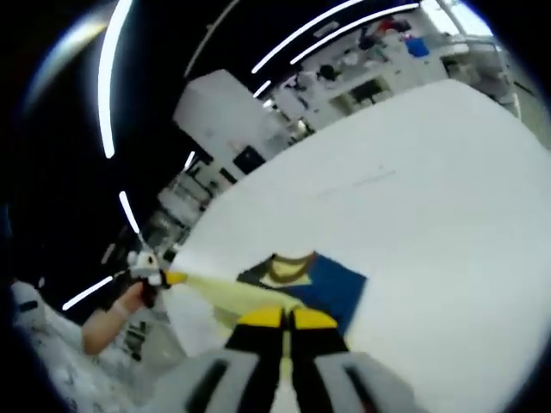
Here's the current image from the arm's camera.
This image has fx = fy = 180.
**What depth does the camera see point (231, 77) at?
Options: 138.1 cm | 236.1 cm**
236.1 cm

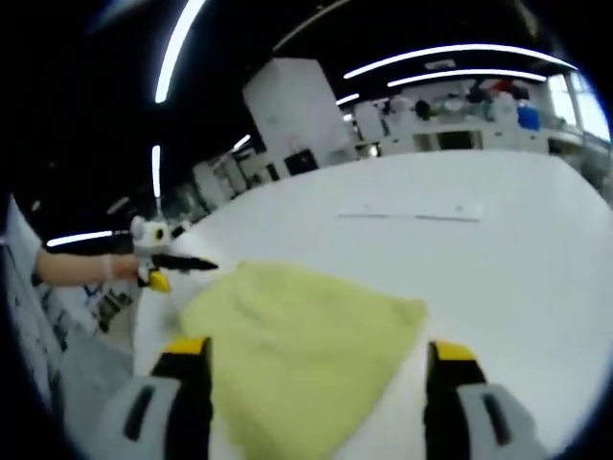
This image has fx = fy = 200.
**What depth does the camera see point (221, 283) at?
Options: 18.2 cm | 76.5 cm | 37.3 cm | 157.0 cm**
37.3 cm

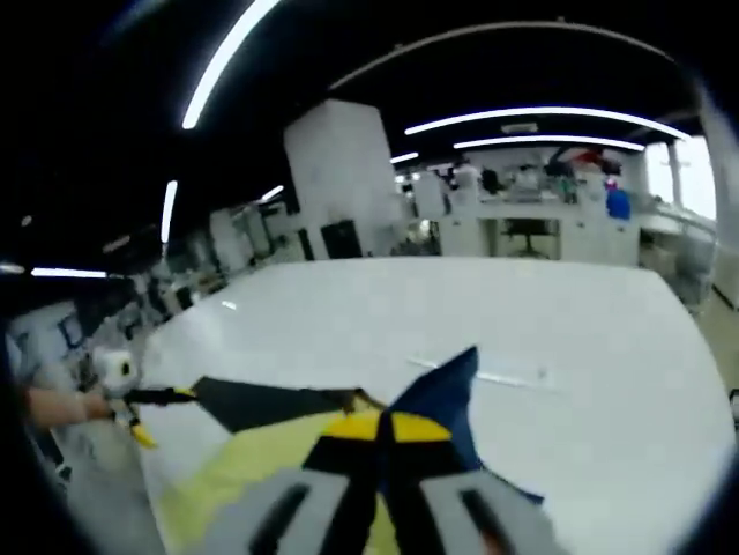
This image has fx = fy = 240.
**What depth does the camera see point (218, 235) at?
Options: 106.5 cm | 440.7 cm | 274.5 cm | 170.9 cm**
440.7 cm

